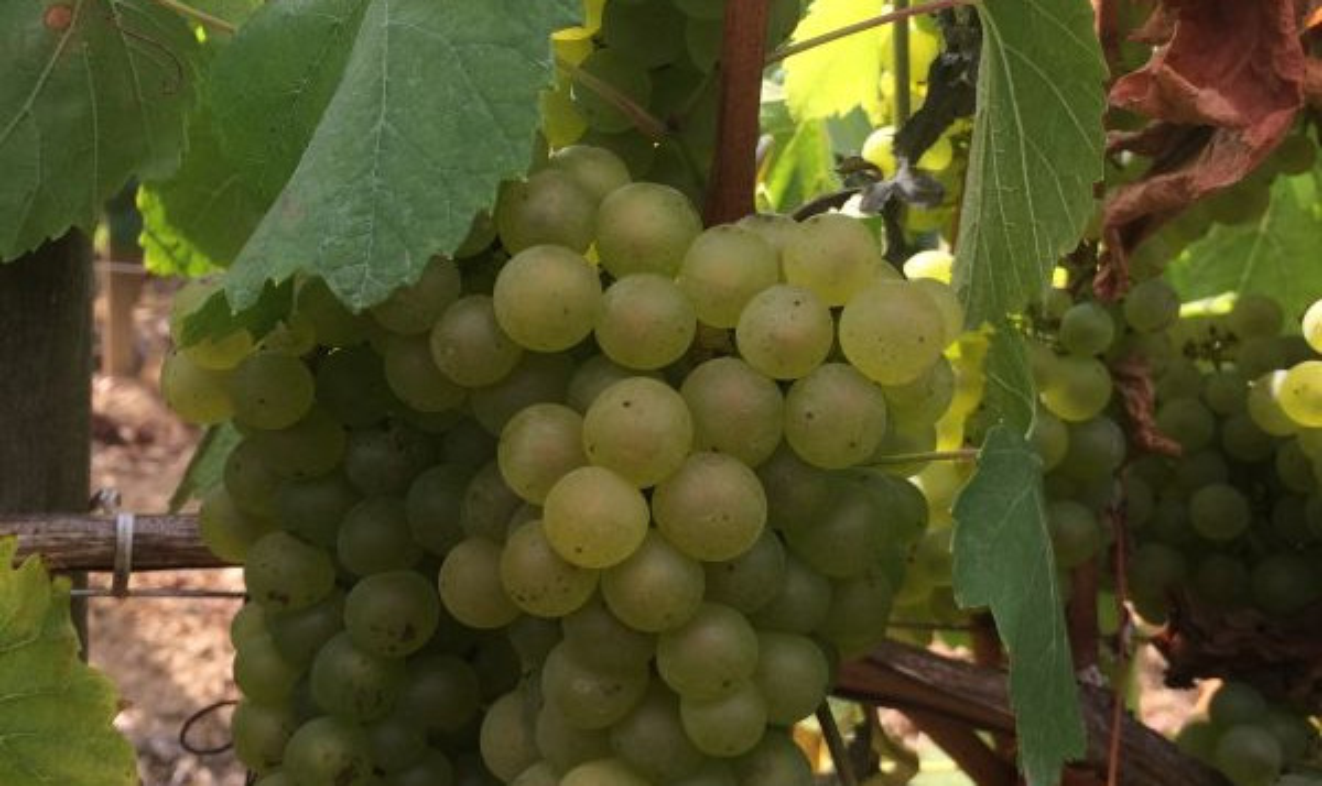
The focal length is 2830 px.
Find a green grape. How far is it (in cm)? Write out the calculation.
Position in the image: (891, 331)
Edges: (840, 318), (944, 346)
Size in the image = √((944 − 840)² + (346 − 318)²) = 108 px
Physical size ≈ 1.2 cm
Depth = focal length × physical size / size in the image = 2830 × 1.2 / 108 = 31.4 cm
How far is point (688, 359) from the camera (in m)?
0.34
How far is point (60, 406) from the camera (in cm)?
45.5
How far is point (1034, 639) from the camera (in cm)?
34.5
